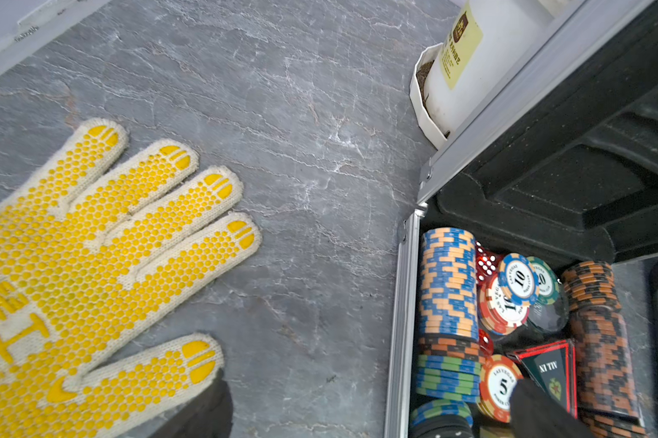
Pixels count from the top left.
How much must you move, and which ways, to put your fingers on the yellow dotted glove at pixel (65, 272)?
Should be 164 mm to the left, 1 mm up and 69 mm forward.

